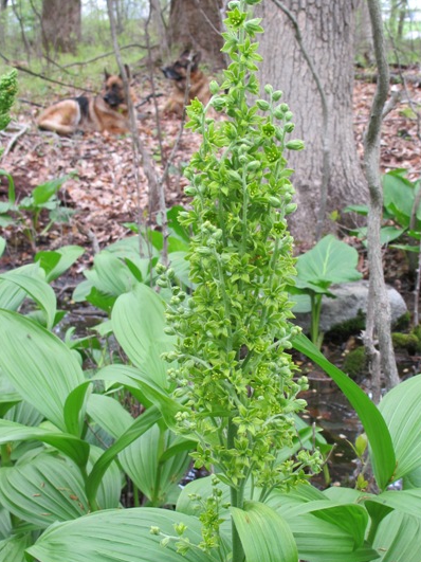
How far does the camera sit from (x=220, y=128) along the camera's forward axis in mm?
1275

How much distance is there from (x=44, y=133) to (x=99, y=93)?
40.8 inches

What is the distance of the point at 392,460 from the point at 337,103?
14.8ft

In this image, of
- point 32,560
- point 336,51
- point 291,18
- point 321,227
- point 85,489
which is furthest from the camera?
point 336,51

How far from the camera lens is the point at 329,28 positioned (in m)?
5.43

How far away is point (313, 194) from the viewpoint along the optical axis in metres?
5.50

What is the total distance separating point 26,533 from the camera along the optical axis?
201cm

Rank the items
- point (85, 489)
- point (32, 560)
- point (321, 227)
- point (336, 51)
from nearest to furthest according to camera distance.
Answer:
point (32, 560), point (85, 489), point (321, 227), point (336, 51)

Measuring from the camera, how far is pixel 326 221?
219 inches

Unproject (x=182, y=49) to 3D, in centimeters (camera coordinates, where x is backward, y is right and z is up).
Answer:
(-1129, -46, 391)

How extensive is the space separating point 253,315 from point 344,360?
10.5 ft

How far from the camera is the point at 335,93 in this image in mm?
5580

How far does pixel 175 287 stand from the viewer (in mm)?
1356

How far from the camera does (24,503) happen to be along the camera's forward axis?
78.4 inches

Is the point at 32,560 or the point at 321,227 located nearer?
the point at 32,560

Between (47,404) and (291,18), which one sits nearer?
(47,404)

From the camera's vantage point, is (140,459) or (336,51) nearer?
(140,459)

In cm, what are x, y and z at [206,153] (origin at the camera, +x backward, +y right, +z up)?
(-122, -1, 23)

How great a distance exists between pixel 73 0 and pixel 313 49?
11197 millimetres

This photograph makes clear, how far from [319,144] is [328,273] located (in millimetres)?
1648

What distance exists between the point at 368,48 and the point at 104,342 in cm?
1239

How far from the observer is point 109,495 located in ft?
7.10

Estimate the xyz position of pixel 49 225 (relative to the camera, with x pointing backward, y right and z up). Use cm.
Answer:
(-660, -160, 54)
